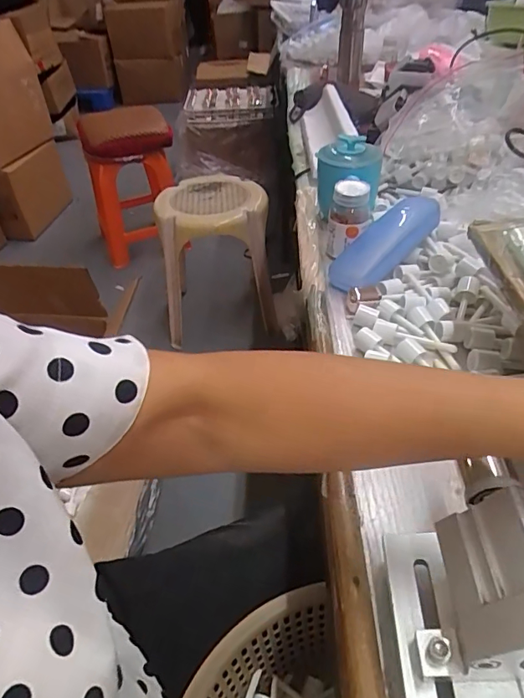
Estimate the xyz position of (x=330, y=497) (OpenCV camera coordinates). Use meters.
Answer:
(0.048, 0.104, 0.333)

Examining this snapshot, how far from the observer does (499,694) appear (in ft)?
0.742

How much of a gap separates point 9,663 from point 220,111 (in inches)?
111.43

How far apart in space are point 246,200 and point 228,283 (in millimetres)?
607

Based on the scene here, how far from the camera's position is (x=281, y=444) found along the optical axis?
23.7 cm

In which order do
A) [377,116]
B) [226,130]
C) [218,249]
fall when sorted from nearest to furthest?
[377,116] → [218,249] → [226,130]

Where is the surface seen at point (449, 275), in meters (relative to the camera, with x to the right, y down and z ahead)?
(0.197, -0.077, 0.500)

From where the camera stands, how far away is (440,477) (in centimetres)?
34.7

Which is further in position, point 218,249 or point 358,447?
point 218,249

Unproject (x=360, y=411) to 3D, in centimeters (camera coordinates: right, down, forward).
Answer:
(4.6, 2.9, 22.3)

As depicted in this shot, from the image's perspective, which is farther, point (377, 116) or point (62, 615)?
point (377, 116)

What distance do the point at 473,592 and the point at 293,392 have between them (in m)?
0.126

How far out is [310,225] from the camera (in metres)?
0.635

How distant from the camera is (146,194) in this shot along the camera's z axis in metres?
2.217

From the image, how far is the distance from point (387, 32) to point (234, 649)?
6.300ft

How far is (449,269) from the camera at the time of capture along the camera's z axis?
499 mm

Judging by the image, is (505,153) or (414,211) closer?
(414,211)

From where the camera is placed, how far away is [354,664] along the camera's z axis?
25.6 centimetres

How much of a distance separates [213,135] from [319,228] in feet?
7.783

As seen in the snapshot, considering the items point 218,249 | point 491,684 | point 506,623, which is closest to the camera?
point 506,623

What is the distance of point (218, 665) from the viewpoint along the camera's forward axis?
401 millimetres

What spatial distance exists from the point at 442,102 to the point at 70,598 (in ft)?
2.350

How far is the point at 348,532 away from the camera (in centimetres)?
31.2
